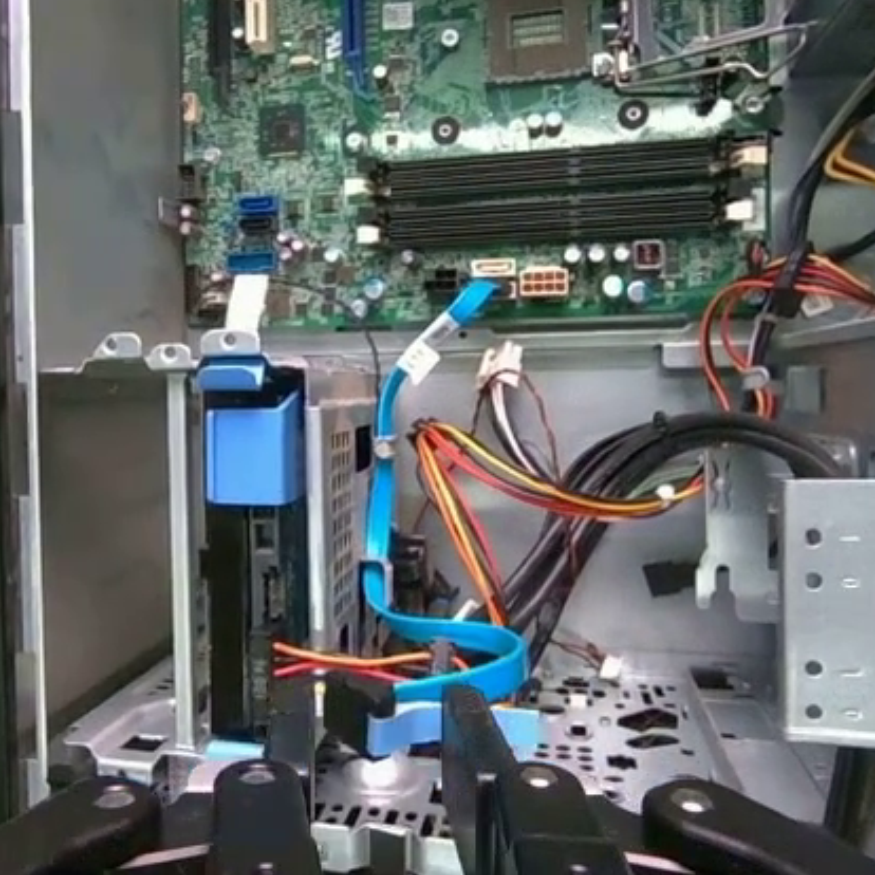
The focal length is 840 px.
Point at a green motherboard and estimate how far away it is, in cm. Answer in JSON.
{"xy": [411, 125], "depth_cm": 36.2}
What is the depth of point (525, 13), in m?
0.35
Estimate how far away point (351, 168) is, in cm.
36.9
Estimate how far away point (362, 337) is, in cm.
37.8
